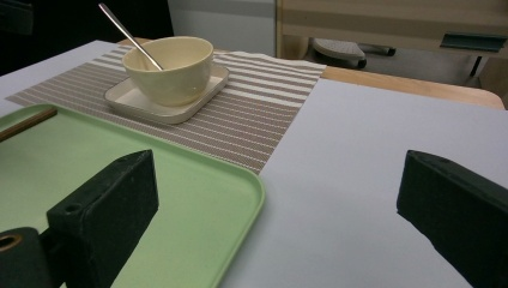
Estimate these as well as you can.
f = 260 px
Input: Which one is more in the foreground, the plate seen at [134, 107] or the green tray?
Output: green tray
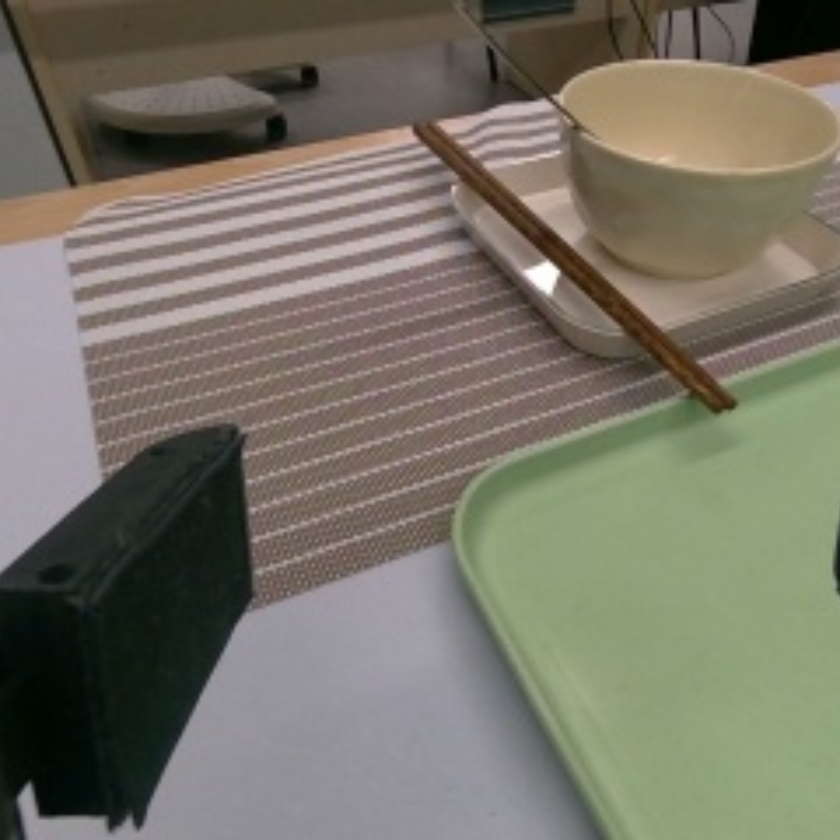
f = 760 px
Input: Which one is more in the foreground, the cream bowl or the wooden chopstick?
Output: cream bowl
